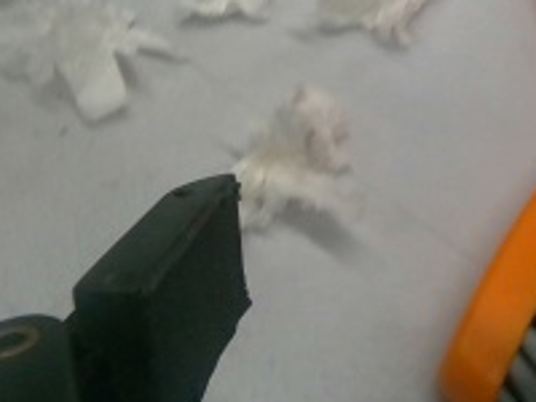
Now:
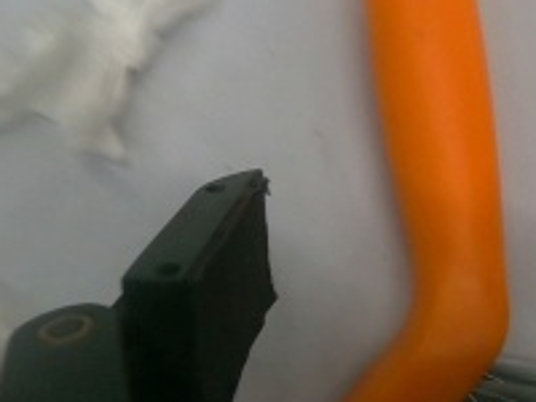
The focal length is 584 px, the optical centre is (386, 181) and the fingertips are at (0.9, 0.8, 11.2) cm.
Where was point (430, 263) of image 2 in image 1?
out of view
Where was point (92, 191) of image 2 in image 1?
[386, 64]
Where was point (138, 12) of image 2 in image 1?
out of view
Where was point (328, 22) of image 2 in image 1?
out of view
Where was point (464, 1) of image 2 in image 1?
out of view
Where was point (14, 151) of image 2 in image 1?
[348, 38]
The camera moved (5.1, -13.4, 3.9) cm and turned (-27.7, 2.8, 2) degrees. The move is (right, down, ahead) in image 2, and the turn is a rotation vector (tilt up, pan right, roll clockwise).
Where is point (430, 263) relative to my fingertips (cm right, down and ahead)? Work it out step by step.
Same point in image 1: out of view, so can't triangulate
Estimated depth ≈ 11.5 cm
Right of the camera = (x - centre x) * depth / focal length = (430 - 386) * 11.5 / 584 = 0.9 cm
Down from the camera = (y - centre y) * depth / focal length = (263 - 181) * 11.5 / 584 = 1.6 cm
From the fingertips = (right, down, depth) - fingertips = (0.9, 1.6, 11.5) - (0.9, 0.8, 11.2) = (0.0, 0.8, 0.3) cm
Would the fingertips close on that exact spot? yes
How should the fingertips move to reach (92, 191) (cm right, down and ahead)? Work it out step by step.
Same point in image 1: (386, 64)
Lens distortion: small
Corrected for the turn = (386, 64) rotated by (27.7, -2.8, -2) degrees = (342, -292)
Disparity in y = -292 - 191 = -483 px
Pixels from centre = -292 - 181 = -473 px
Depth = (focal length * move down - pixels from centre * move ahead) / disparity = (584 * (-13.4) - (-473) * 3.9) / (-483) = (-7825.6 - (-1844.7)) / (-483) = -5980.9 / (-483) = 12.4 cm
Right of the camera = (x - centre x) * depth / focal length = (92 - 386) * 12.4 / 584 = -6.2 cm
Down from the camera = (y - centre y) * depth / focal length = (191 - 181) * 12.4 / 584 = 0.2 cm
From the fingertips = (right, down, depth) - fingertips = (-6.2, 0.2, 12.4) - (0.9, 0.8, 11.2) = (-7.1, -0.6, 1.2) cm
Would the fingertips close on that exact spot? no
